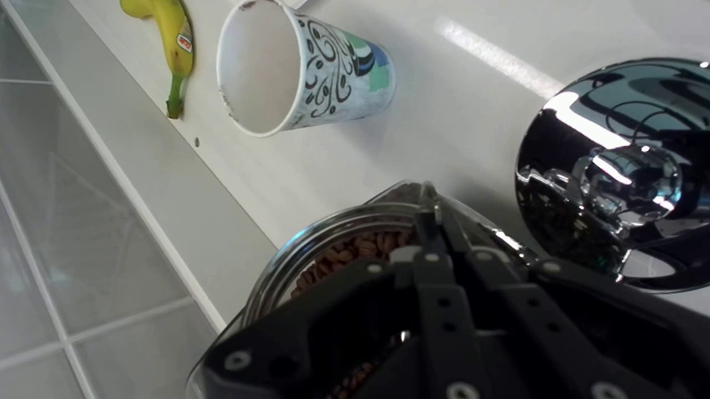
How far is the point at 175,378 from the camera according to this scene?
1.050 ft

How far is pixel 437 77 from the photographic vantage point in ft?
1.00

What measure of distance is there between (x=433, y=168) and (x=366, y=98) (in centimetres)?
7.5

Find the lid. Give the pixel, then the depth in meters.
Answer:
(627, 183), 0.223 meters

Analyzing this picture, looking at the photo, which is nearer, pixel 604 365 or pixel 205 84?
pixel 604 365

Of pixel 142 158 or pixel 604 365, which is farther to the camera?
pixel 142 158

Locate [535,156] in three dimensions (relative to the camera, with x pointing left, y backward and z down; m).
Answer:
(-0.113, -0.254, -0.027)

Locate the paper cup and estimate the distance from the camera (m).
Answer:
(344, 83), 0.272 m

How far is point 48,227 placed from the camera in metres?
0.38

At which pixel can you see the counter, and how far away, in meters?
[438,138], 0.311 meters

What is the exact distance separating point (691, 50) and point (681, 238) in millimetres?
98

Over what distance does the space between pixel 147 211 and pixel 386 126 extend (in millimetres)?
271

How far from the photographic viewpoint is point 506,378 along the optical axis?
8.2cm

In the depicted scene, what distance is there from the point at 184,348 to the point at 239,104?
208 mm

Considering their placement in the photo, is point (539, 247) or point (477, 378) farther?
point (539, 247)

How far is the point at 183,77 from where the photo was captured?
510mm

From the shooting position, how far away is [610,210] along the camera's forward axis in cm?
23.0

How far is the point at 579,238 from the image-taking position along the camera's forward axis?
0.24 meters

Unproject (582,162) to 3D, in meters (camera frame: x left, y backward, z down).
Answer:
(-0.133, -0.236, -0.022)

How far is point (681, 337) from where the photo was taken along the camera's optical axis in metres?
0.09
